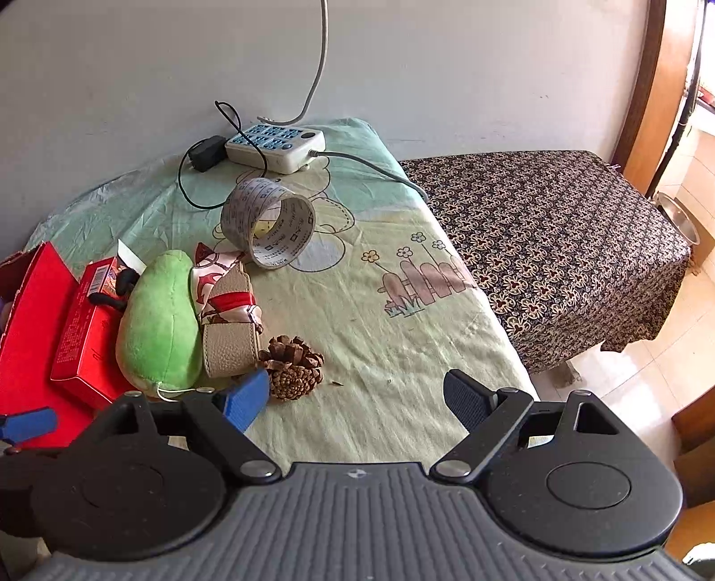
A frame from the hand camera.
- which farther the surface at (294, 224) vs the surface at (248, 238): The surface at (294, 224).
- the surface at (221, 67) / the surface at (430, 310) distance: 0.53 m.
- depth to the surface at (130, 175): 0.51 m.
- line length the surface at (485, 210) to the surface at (506, 420): 0.59 m.
- additional distance the surface at (485, 210) beyond the surface at (506, 420): 0.52 m.
- larger camera distance the surface at (430, 310) or the surface at (221, 67): The surface at (221, 67).
